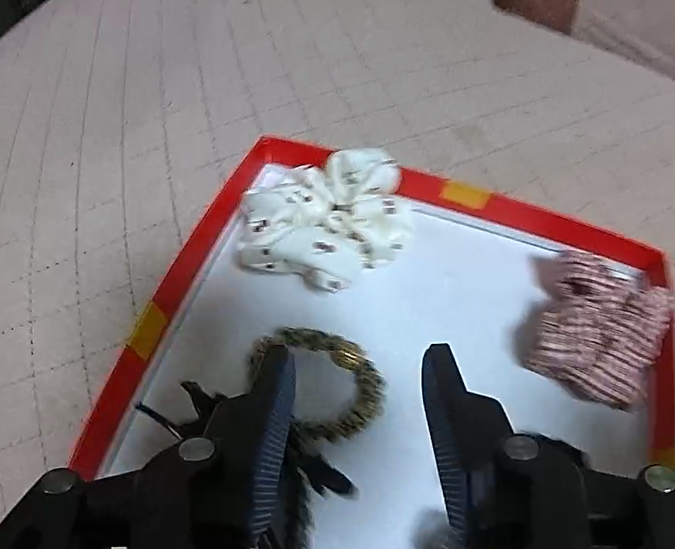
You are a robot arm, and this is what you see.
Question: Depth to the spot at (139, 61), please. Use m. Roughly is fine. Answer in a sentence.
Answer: The estimated depth of the spot at (139, 61) from the camera is 0.37 meters.

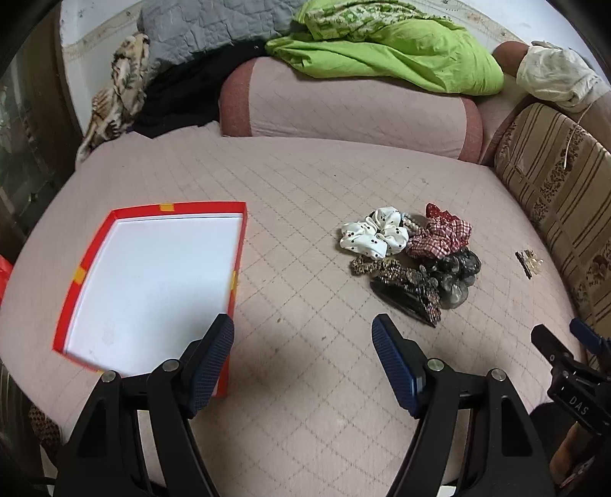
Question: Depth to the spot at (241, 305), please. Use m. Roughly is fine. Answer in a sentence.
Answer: The estimated depth of the spot at (241, 305) from the camera is 0.26 meters.

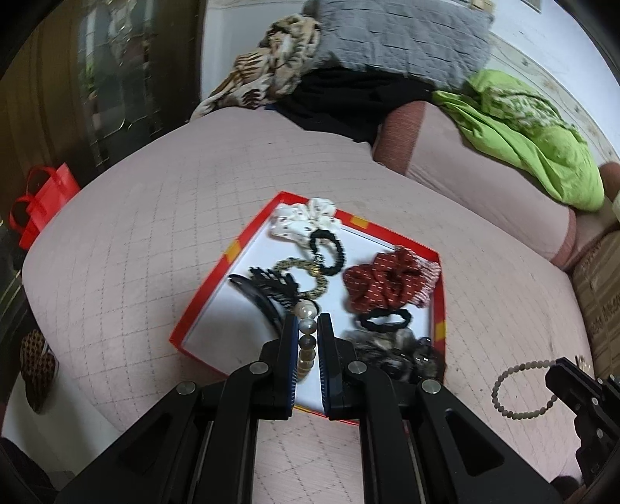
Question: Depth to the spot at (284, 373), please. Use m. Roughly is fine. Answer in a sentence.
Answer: The estimated depth of the spot at (284, 373) from the camera is 0.08 meters.

